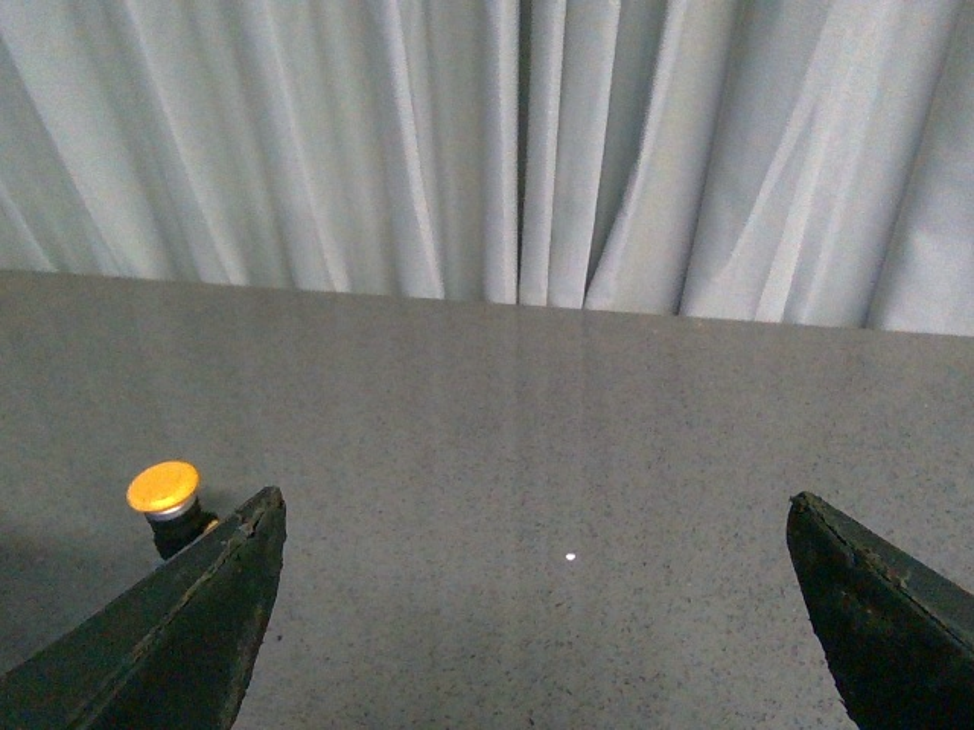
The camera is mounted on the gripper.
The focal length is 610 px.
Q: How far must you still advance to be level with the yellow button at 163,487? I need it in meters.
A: 0.187 m
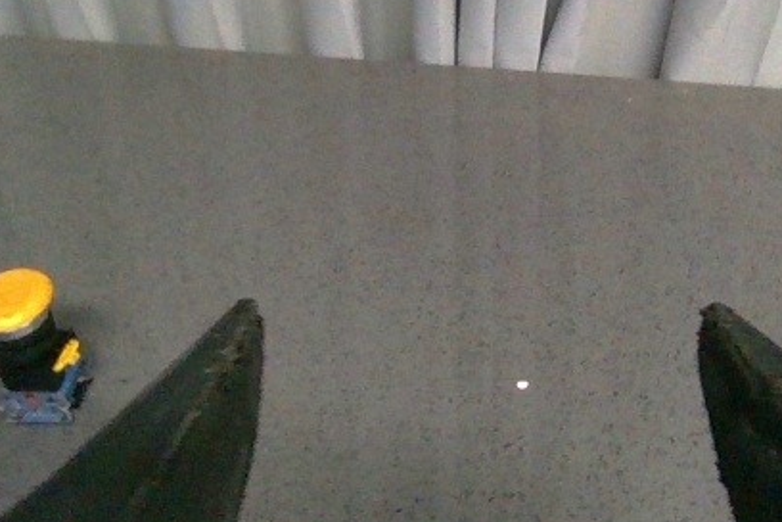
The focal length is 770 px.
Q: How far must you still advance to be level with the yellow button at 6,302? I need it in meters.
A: 0.184 m
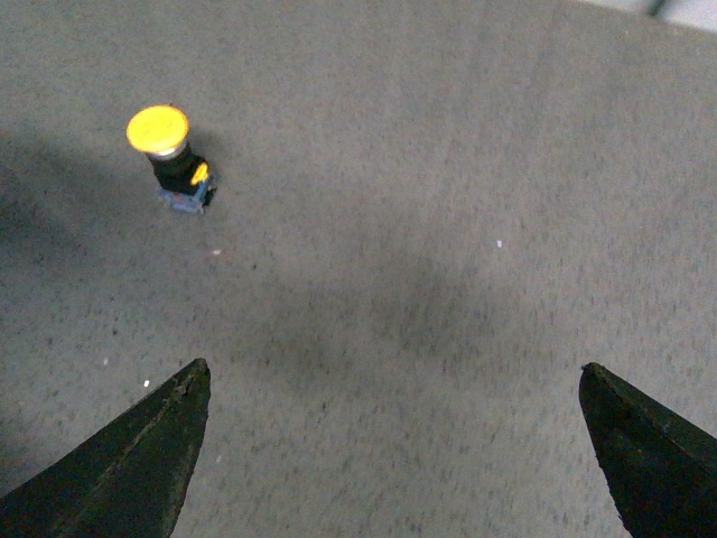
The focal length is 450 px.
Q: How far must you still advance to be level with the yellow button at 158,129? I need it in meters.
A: 0.208 m
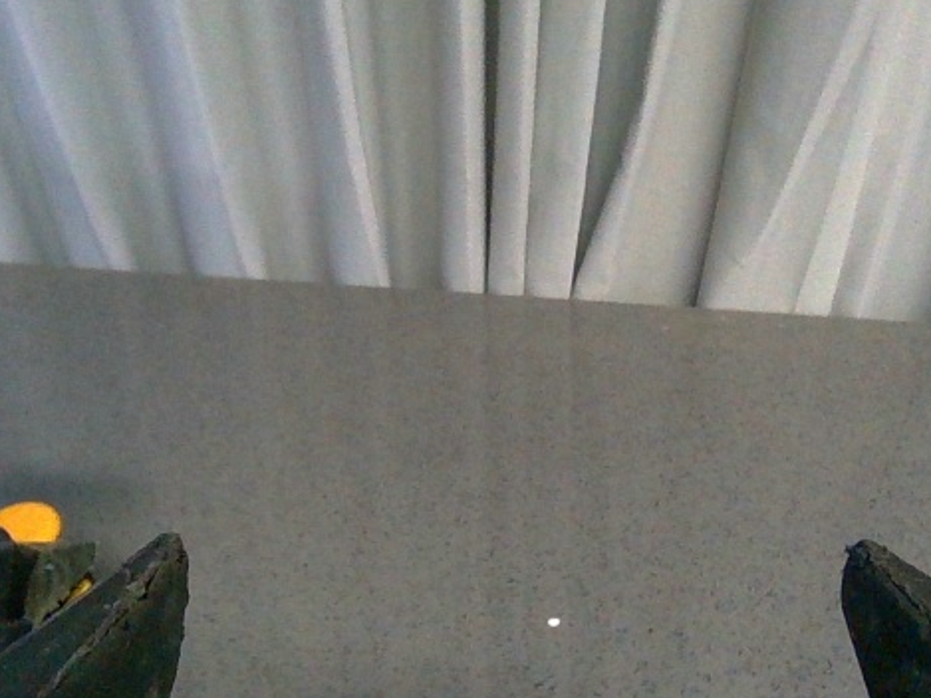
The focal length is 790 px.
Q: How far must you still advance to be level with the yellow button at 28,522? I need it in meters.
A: 0.194 m
